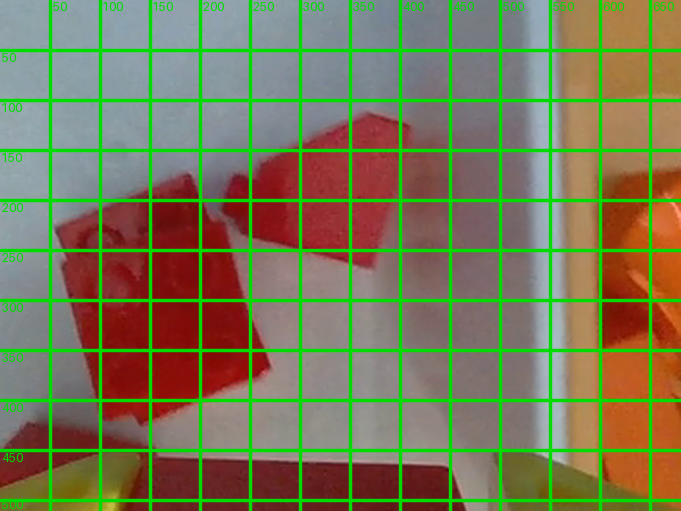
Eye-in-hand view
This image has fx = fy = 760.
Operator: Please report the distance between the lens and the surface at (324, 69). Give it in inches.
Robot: 7.4 in
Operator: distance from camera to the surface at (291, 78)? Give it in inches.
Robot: 7.3 in
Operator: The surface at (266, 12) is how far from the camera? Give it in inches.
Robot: 7.2 in
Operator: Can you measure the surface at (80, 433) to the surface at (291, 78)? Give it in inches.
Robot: 3.9 in
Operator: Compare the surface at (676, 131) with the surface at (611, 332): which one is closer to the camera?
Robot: the surface at (611, 332)
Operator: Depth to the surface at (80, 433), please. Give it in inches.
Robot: 7.0 in
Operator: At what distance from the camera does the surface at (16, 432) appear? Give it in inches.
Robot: 7.1 in
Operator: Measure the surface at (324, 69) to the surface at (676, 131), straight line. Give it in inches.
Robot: 3.7 in
